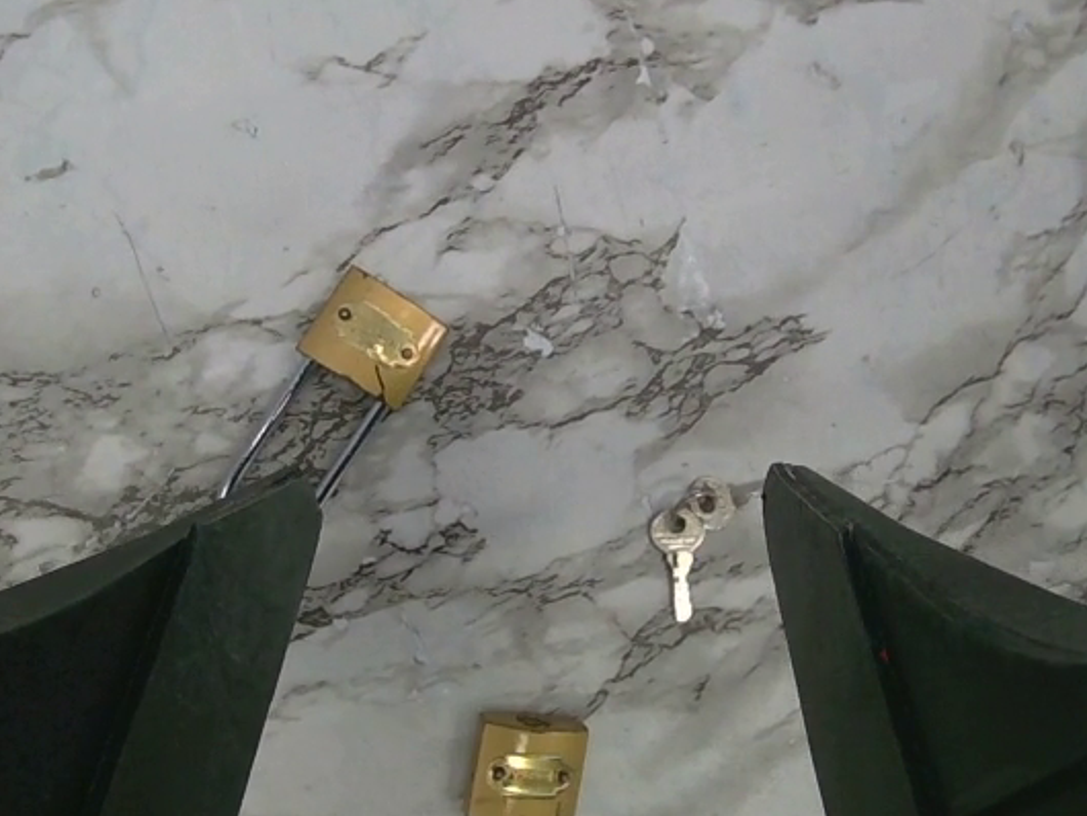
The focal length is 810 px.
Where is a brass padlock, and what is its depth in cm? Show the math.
Pixel: (532, 757)
Opposite edges: (470, 783), (576, 798)
Span in the image = √((576 − 470)² + (798 − 783)²) = 107 px
Physical span ≈ 2.9 cm
Distance = focal length × physical span / span in the image = 810 × 2.9 / 107 = 22.0 cm
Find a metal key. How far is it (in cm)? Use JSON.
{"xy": [677, 532], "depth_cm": 23.4}
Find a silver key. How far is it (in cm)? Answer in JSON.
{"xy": [708, 501], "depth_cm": 23.7}
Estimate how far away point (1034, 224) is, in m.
0.278
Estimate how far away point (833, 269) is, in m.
0.254
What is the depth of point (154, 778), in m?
0.090
